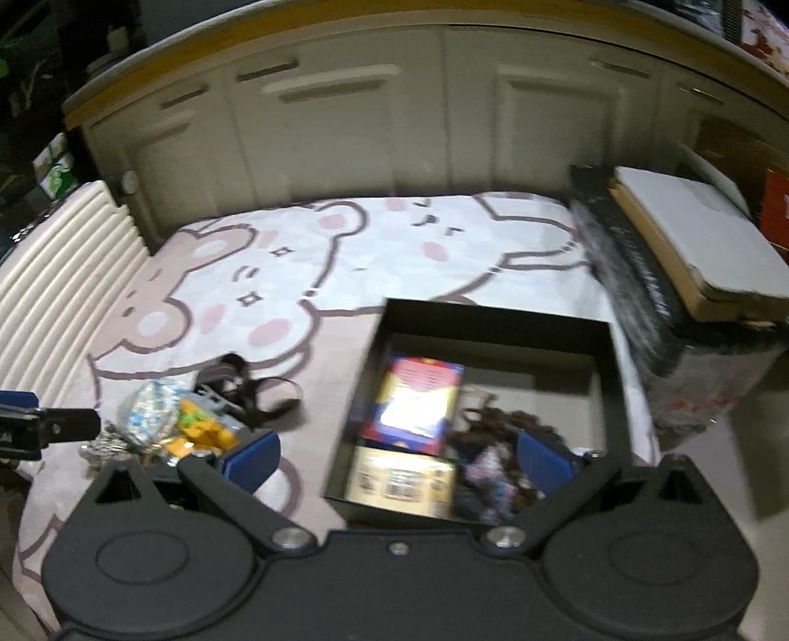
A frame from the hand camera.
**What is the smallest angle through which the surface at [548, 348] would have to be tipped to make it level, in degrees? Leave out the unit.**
82

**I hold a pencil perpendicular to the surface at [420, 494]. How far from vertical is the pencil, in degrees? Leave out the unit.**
4

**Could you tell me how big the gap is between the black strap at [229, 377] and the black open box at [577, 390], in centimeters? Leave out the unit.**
7

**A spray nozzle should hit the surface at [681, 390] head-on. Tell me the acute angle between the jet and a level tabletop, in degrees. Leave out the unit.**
2

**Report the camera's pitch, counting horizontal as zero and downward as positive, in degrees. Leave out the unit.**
46

